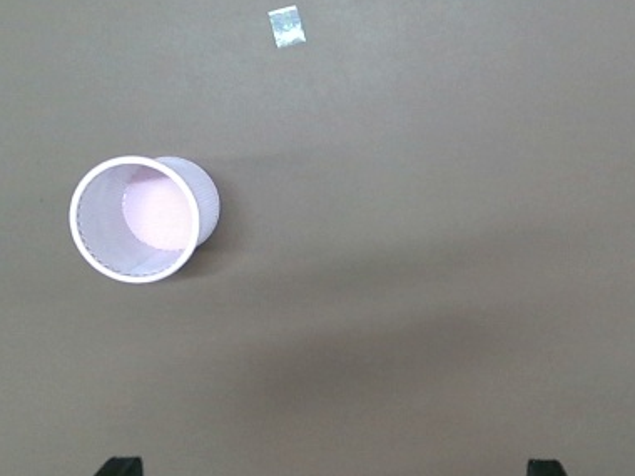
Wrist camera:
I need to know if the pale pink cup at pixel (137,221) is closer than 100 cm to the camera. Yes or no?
yes
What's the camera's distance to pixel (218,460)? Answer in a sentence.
From the viewpoint of this photo, pixel (218,460) is 60.6 cm away.
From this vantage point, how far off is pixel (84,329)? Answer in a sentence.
The distance from the camera to pixel (84,329) is 58.6 cm.
